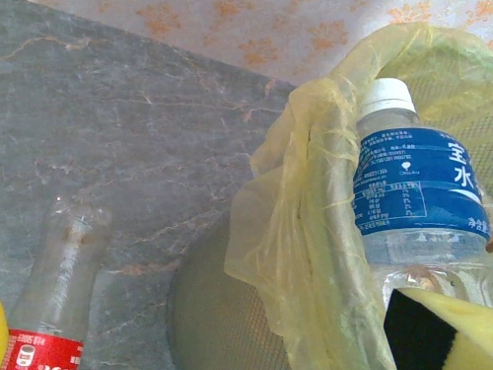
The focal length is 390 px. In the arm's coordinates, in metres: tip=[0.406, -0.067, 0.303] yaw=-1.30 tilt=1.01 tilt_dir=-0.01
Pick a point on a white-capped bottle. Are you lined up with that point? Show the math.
White-capped bottle: at (421, 218)
Spot straight below the gripper: (72, 355)
Offset right in the picture ≈ 0.105 m
Offset up in the picture ≈ 0.041 m
Picture right, in the arm's axes = (cos(yaw), sin(yaw)) = (cos(-1.30), sin(-1.30)) = (0.267, -0.964)
Picture up, in the arm's axes = (-sin(yaw), cos(yaw)) = (0.964, 0.267)
Move = offset right * picture right + offset up * picture up = 0.105 * (0.267, -0.964) + 0.041 * (0.964, 0.267) = (0.068, -0.090) m
Goal = tip + move = (0.406, -0.067) + (0.068, -0.090) = (0.474, -0.157) m
Length of the move = sqrt(0.068^2 + (-0.090)^2) = 0.113 m
Lined up (within 0.02 m)? 0.113 >= 0.02, so no
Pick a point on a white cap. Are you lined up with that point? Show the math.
White cap: at (387, 93)
Spot straight below the gripper: (72, 355)
Offset right in the picture ≈ 0.113 m
Offset up in the picture ≈ 0.111 m
Picture right, in the arm's axes = (cos(yaw), sin(yaw)) = (cos(-1.30), sin(-1.30)) = (0.267, -0.964)
Picture up, in the arm's axes = (-sin(yaw), cos(yaw)) = (0.964, 0.267)
Move = offset right * picture right + offset up * picture up = 0.113 * (0.267, -0.964) + 0.111 * (0.964, 0.267) = (0.137, -0.079) m
Goal = tip + move = (0.406, -0.067) + (0.137, -0.079) = (0.543, -0.146) m
Length of the move = sqrt(0.137^2 + (-0.079)^2) = 0.158 m
Lined up (within 0.02 m)? 0.158 >= 0.02, so no
